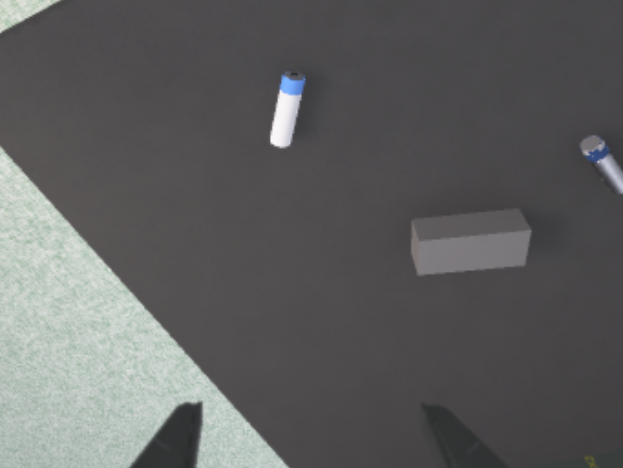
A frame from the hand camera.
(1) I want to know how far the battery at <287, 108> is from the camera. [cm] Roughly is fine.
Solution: 34 centimetres
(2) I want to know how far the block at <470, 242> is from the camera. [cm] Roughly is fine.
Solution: 42 centimetres
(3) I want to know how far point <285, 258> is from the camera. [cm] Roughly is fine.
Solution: 45 centimetres
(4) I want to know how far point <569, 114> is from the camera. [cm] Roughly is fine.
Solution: 38 centimetres
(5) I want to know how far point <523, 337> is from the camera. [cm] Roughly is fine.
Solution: 54 centimetres
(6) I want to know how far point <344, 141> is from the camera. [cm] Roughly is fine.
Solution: 38 centimetres
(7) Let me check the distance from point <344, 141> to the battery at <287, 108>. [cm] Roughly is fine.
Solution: 5 centimetres
